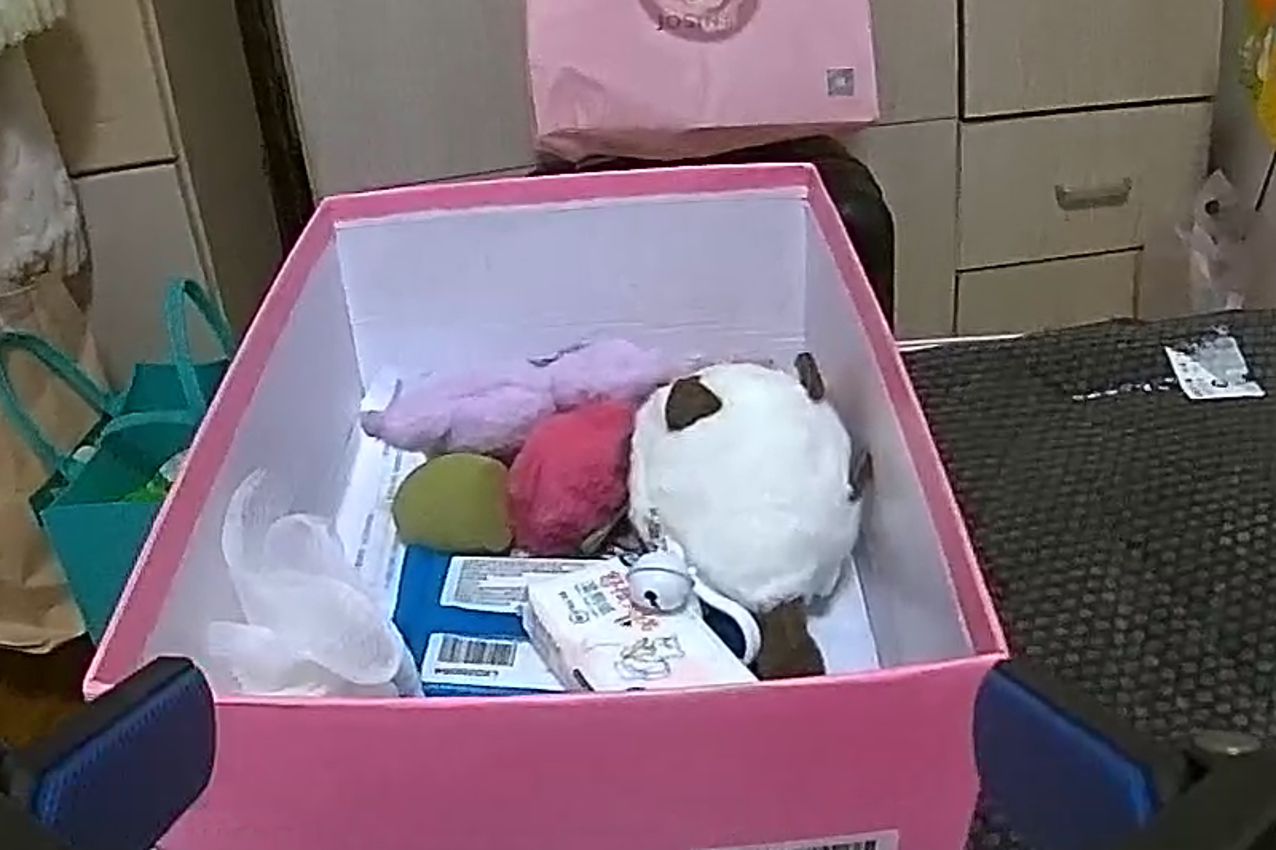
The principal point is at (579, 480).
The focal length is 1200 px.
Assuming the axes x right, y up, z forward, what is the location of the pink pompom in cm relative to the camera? (-0.4, -3.0, 40.6)
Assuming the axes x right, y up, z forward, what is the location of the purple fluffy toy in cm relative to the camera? (-2.2, 0.0, 43.5)
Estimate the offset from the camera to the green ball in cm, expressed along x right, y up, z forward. (-4.7, -3.9, 42.6)
